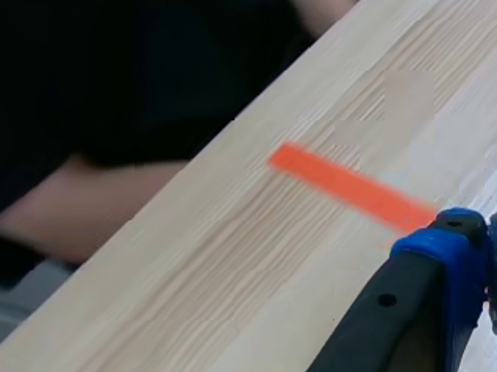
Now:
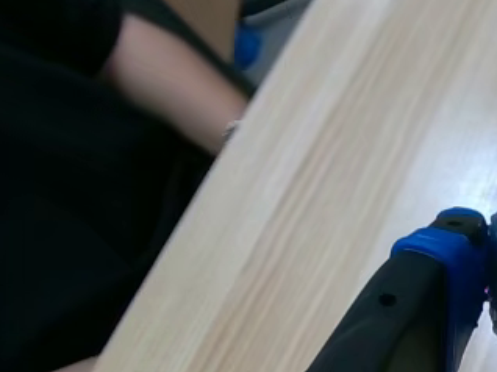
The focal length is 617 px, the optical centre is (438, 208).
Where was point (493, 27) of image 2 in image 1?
out of view
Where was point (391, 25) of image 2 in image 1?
out of view
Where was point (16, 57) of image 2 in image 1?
out of view
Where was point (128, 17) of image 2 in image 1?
out of view
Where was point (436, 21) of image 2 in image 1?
out of view
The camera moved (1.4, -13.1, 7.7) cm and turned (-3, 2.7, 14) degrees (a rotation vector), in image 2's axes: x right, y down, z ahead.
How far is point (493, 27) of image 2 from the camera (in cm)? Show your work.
Same point in image 1: out of view, so can't triangulate
Depth by eye ≈ 35.7 cm
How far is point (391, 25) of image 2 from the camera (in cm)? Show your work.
Same point in image 1: out of view, so can't triangulate
Depth by eye ≈ 39.7 cm
